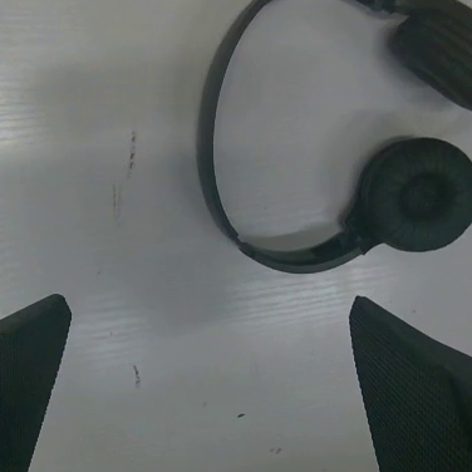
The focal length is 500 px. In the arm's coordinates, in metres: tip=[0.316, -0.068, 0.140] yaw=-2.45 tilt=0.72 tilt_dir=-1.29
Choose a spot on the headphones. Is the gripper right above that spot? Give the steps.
Headphones: at (419, 191)
Where the gripper would land: (137, 227)
Error right in the picture ~ 0.160 m
Error up in the picture ~ 0.018 m
Picture right, in the arm's axes = (cos(yaw), sin(yaw)) = (cos(-2.45), sin(-2.45)) = (-0.770, -0.638)
Picture up, in the arm's axes = (-sin(yaw), cos(yaw)) = (0.638, -0.770)
Move = error right * picture right + error up * picture up = 0.160 * (-0.770, -0.638) + 0.018 * (0.638, -0.770) = (-0.112, -0.116) m
Goal = tip + move = (0.316, -0.068) + (-0.112, -0.116) = (0.204, -0.184) m
Distance to move = sqrt((-0.112)**2 + (-0.116)**2) = 0.161 m
Lined up (within 0.02 m)? 0.161 >= 0.02, so no
